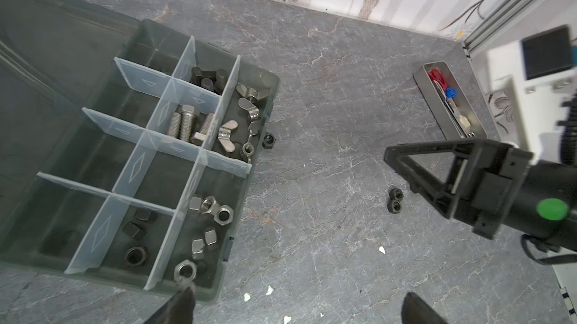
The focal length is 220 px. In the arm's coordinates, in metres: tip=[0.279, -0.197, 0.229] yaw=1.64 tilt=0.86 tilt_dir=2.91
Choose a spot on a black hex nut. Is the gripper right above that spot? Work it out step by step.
Black hex nut: pixel (268, 146)
Spot straight below the gripper: (239, 273)
Error right in the picture ≈ 0.031 m
Error up in the picture ≈ 0.170 m
Picture right, in the arm's axes = (cos(yaw), sin(yaw)) = (cos(1.64), sin(1.64)) = (-0.069, 0.998)
Picture up, in the arm's axes = (-sin(yaw), cos(yaw)) = (-0.998, -0.069)
Move = error right × picture right + error up × picture up = 0.031 × (-0.069, 0.998) + 0.170 × (-0.998, -0.069) = (-0.172, 0.019) m
Target = tip + move = (0.279, -0.197) + (-0.172, 0.019) = (0.107, -0.178) m
Length of the move = √((-0.172)² + 0.019²) = 0.173 m
Lined up (within 0.02 m)? 0.173 ≥ 0.02, so no
